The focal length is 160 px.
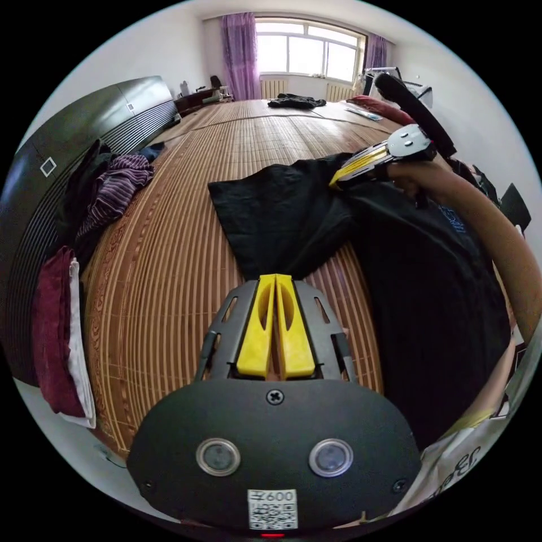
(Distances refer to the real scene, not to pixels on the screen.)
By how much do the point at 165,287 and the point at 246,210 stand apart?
0.584 feet

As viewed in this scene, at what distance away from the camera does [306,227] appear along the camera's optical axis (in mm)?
233

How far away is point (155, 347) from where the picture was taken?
166mm

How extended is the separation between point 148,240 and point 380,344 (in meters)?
0.409

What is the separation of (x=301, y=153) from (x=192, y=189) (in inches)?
11.31

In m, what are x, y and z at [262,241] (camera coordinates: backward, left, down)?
(-0.228, 0.015, -0.051)

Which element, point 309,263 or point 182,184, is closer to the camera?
point 309,263

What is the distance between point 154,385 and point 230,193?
33.3 cm

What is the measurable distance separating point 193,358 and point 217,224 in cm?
20.3

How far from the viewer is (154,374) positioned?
5.91 inches

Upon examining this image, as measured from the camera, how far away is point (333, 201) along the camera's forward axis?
249 millimetres

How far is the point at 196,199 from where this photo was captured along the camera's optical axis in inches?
10.94

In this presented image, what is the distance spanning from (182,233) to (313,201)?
23.4 cm

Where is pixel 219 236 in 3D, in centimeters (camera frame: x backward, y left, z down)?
(-23.6, 8.3, -6.1)

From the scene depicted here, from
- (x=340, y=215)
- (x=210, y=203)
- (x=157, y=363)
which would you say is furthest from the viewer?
(x=210, y=203)

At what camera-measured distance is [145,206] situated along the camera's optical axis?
0.910 ft

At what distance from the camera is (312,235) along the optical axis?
8.83 inches

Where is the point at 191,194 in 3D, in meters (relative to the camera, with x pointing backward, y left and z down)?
(-0.285, 0.174, -0.173)

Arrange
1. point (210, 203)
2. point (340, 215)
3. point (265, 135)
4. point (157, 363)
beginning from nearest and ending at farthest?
point (157, 363)
point (340, 215)
point (210, 203)
point (265, 135)

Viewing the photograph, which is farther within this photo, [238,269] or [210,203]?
[210,203]

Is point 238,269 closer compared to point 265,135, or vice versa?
point 238,269

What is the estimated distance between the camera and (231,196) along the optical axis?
0.869 feet

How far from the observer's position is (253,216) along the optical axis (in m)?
0.247
